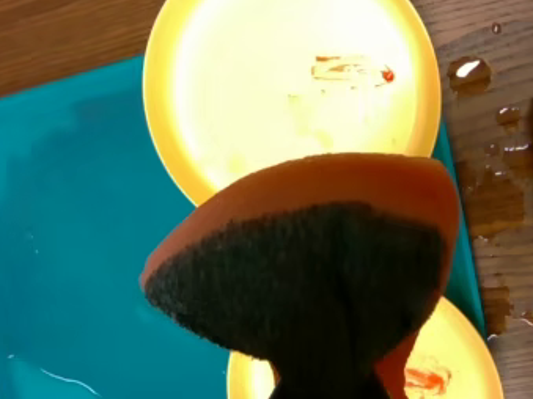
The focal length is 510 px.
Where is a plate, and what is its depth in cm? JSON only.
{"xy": [293, 65], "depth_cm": 32.2}
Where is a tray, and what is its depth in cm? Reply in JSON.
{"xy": [52, 201], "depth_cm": 39.4}
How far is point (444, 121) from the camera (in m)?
0.32
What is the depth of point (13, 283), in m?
0.42
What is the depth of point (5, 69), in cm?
38.4
